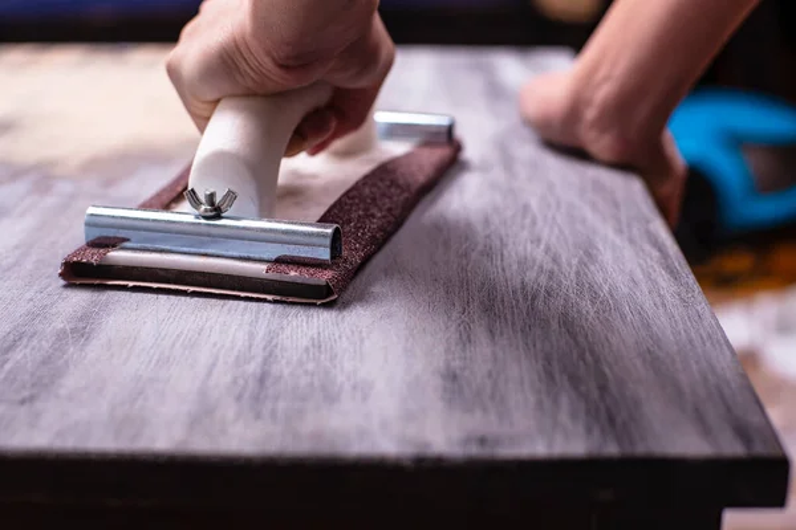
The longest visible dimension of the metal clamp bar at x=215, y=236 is 0.107 m.
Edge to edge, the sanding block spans 0.090 m.
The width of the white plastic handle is 0.037 m.
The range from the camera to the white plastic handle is 0.587 m.
